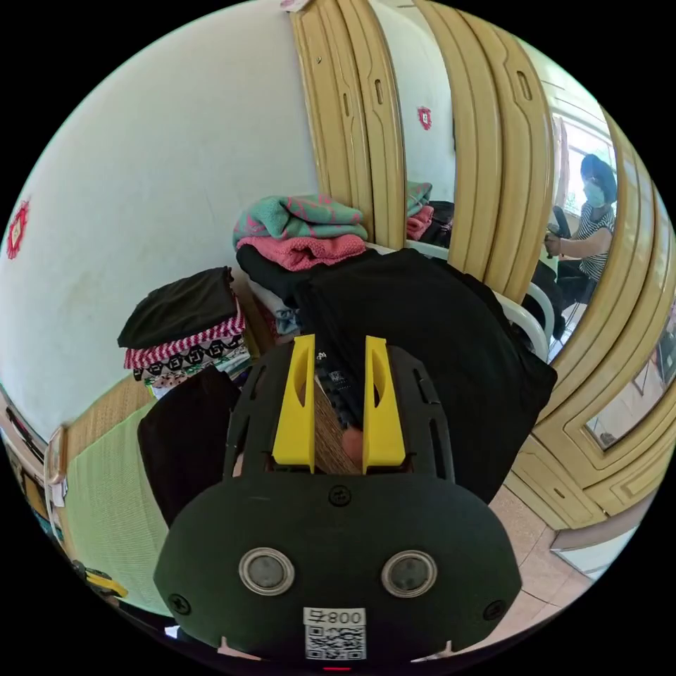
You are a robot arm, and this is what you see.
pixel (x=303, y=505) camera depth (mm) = 42
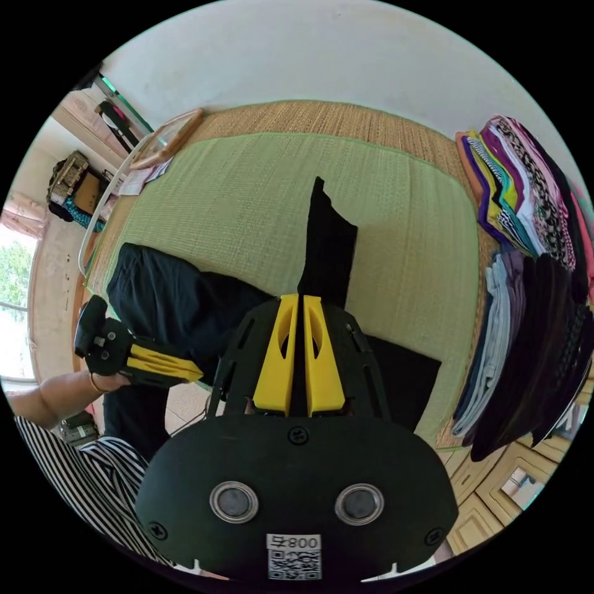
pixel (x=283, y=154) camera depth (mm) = 337
